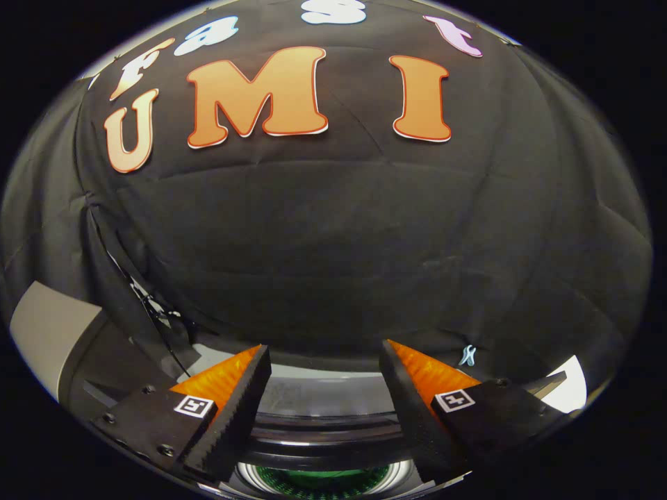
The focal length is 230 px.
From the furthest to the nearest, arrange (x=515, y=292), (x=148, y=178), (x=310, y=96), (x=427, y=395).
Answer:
(x=515, y=292) > (x=148, y=178) > (x=310, y=96) > (x=427, y=395)

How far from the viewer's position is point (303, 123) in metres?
0.441

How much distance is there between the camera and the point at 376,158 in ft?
1.596

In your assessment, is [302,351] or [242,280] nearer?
[242,280]

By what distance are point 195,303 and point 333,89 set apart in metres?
1.100

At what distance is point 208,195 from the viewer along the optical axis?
1.849 feet

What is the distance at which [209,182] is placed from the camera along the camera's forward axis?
539mm

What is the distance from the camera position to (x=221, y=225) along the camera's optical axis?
2.035 ft

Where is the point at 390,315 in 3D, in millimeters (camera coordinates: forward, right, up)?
(791, 214, -275)

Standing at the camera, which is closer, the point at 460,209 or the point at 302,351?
the point at 460,209

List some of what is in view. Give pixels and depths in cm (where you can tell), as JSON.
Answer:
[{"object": "small pale clip", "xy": [467, 355], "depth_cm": 88.9}, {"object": "black cloth wall", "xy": [345, 243], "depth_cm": 62.0}, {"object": "washing machine", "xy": [324, 396]}]

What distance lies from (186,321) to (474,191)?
5.009ft

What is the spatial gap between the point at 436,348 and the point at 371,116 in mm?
1096

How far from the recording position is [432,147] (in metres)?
0.462

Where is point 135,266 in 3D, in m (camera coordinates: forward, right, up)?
(0.795, -0.964, -0.077)

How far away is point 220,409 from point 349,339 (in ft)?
3.000

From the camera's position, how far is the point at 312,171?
1.677ft

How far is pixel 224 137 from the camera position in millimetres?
458
